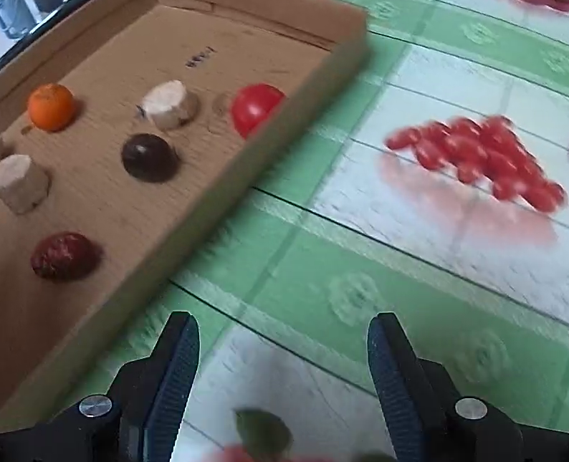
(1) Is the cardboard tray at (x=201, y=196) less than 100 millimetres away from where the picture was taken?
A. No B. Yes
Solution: A. No
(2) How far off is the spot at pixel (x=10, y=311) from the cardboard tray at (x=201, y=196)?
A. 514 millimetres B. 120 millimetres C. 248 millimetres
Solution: B. 120 millimetres
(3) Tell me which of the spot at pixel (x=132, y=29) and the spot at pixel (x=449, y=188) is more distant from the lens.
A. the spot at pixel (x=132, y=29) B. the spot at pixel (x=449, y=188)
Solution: A. the spot at pixel (x=132, y=29)
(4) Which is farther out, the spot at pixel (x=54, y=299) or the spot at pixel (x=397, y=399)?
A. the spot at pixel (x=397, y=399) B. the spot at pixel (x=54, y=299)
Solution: B. the spot at pixel (x=54, y=299)
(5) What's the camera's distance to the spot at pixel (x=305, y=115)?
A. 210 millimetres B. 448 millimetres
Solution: A. 210 millimetres
